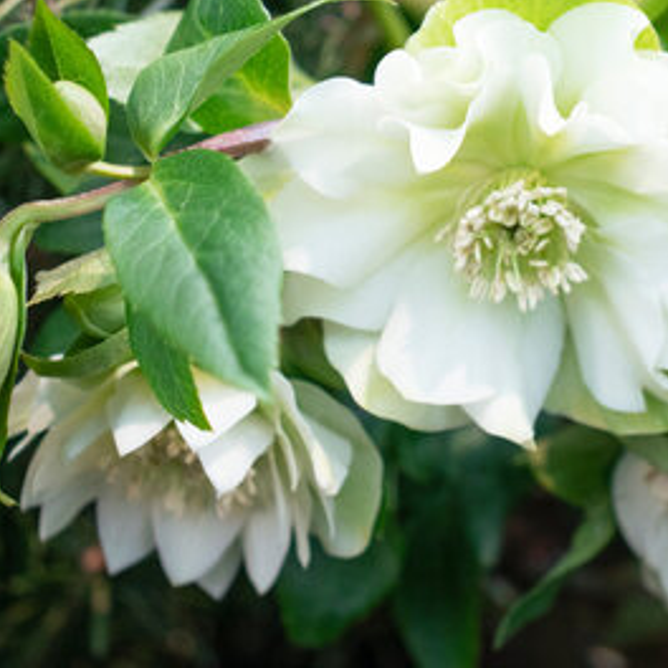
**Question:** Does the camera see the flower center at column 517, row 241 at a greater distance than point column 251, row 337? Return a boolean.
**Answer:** True

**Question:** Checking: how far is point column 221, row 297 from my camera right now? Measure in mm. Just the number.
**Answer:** 234

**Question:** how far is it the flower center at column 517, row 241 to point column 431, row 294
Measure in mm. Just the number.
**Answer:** 14

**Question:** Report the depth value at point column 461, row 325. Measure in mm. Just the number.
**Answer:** 271

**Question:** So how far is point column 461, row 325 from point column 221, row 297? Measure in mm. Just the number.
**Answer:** 46

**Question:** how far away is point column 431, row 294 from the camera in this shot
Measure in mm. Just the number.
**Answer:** 272

